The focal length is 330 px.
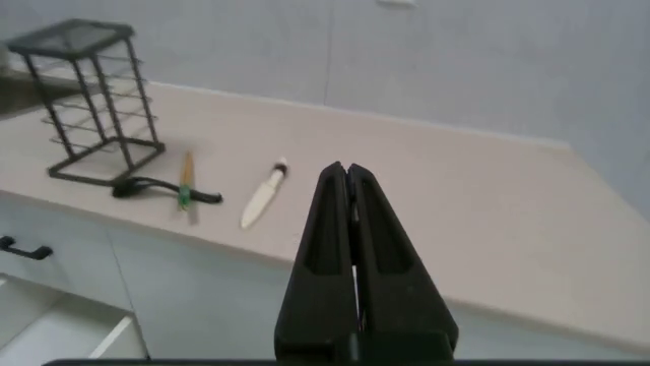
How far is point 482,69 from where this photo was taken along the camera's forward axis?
80.0 centimetres

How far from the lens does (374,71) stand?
861 mm

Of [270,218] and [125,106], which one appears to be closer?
[270,218]

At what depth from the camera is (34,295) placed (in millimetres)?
722

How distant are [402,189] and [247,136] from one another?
0.352m

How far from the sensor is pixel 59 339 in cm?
71.2

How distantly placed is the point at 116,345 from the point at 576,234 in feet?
2.561

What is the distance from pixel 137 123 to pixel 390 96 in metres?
0.623

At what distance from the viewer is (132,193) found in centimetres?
49.3

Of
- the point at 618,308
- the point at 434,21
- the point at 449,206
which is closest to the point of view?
the point at 618,308

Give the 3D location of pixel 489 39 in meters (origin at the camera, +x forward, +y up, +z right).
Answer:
(0.766, 0.342, 0.397)

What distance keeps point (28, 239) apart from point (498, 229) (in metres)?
0.765

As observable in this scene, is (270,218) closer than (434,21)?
Yes

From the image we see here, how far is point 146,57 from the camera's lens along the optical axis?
1003 millimetres

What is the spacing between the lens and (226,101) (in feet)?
3.035

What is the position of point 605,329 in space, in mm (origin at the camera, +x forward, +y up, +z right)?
(346, -156, 305)

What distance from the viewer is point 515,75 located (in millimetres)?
790

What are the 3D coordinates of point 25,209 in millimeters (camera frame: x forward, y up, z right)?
(512, -41, -464)

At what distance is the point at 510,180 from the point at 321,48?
0.558m

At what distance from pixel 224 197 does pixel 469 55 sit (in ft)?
2.212

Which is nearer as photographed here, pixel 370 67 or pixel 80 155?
pixel 80 155

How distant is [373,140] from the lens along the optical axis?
732 millimetres

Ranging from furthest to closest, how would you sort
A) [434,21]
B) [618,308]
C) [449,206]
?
[434,21], [449,206], [618,308]
